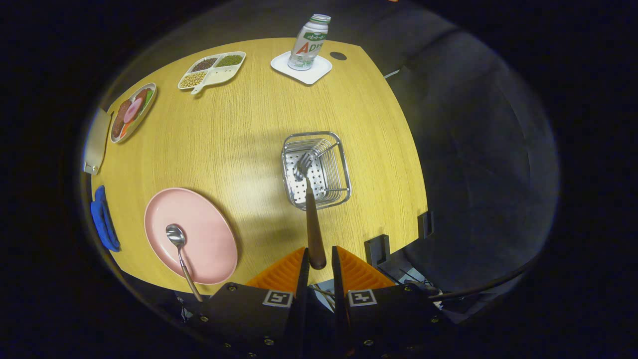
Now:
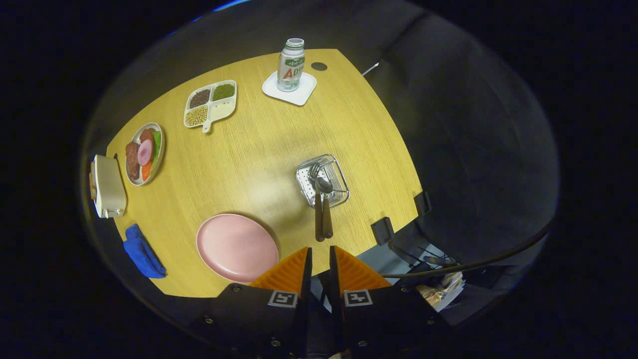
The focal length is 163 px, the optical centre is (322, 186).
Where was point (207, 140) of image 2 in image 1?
[192, 104]
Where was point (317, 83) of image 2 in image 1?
[332, 68]
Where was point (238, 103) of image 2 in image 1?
[239, 72]
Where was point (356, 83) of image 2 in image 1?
[374, 78]
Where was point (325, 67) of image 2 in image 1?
[344, 57]
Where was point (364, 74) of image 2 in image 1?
[382, 79]
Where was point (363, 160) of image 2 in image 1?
[368, 159]
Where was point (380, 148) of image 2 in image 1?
[390, 150]
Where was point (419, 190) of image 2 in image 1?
[425, 209]
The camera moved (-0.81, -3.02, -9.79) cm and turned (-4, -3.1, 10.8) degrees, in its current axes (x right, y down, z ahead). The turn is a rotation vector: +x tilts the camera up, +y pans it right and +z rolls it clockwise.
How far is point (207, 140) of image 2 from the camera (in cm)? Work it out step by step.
Same point in image 1: (192, 104)
Lens distortion: too large to triangulate
Depth by eye ~ 32.5 cm
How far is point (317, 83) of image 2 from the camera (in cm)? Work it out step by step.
Same point in image 1: (332, 68)
Lens distortion: too large to triangulate
Depth by eye ~ 41.8 cm
